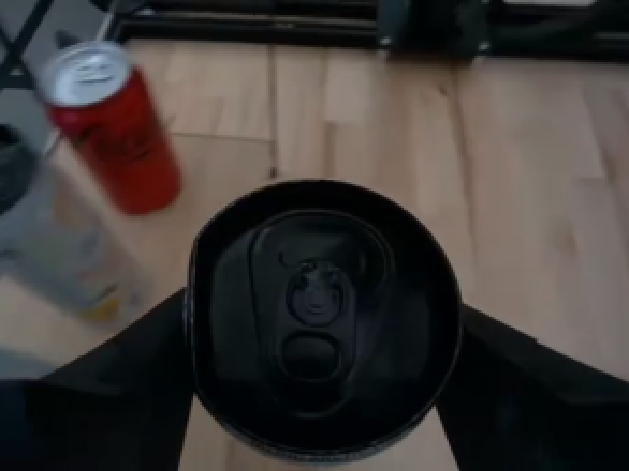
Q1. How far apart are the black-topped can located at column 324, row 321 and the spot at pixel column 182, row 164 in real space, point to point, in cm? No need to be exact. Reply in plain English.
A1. Roughly 32 cm in a straight line.

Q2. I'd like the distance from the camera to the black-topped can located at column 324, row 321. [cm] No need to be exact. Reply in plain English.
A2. I'd estimate 8 cm.

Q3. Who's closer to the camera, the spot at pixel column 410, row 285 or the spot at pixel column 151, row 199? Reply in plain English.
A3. The spot at pixel column 410, row 285 is nearer the lens.

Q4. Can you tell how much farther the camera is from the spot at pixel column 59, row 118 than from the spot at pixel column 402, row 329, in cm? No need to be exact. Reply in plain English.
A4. My estimate is 16 cm.

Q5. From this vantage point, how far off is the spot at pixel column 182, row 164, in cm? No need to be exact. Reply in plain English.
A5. 37 cm or so.

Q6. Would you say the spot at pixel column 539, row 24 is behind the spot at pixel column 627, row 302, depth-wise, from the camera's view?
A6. yes

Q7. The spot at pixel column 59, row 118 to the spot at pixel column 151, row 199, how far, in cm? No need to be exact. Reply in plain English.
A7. About 9 cm, straight-line.

